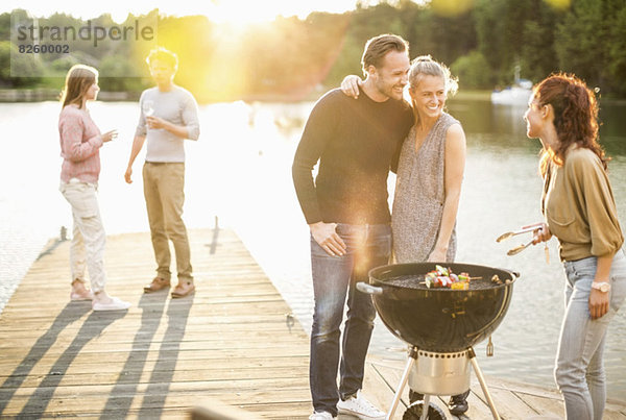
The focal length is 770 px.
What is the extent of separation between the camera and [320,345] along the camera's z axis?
3414 millimetres

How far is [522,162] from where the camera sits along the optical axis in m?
25.6

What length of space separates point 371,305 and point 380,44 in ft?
3.87

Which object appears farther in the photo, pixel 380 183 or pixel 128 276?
pixel 128 276

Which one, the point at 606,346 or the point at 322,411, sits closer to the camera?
the point at 322,411

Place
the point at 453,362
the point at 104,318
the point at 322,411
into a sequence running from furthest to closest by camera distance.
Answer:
the point at 104,318, the point at 322,411, the point at 453,362

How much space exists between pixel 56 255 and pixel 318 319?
16.7 ft

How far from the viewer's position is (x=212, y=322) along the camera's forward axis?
529cm

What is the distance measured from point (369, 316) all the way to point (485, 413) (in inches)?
29.8

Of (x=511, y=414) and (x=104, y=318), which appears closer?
(x=511, y=414)

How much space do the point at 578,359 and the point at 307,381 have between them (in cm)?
167

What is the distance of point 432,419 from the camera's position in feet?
10.2

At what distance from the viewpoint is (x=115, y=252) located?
26.5 feet

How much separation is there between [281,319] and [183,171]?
1353 millimetres

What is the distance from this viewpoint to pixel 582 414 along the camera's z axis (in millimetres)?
2785

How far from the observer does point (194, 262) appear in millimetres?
7430

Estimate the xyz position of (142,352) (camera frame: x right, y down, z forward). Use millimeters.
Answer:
(-1019, 854, 4598)

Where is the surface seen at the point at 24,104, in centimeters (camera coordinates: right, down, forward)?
(-2790, -1019, 7444)

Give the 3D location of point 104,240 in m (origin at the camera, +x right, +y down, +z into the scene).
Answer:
(-1.47, 0.21, 5.43)

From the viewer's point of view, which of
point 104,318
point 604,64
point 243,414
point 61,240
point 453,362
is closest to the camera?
point 243,414

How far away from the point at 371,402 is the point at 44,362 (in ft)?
6.31

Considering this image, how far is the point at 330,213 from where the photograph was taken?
338cm

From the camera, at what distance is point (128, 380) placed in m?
4.09
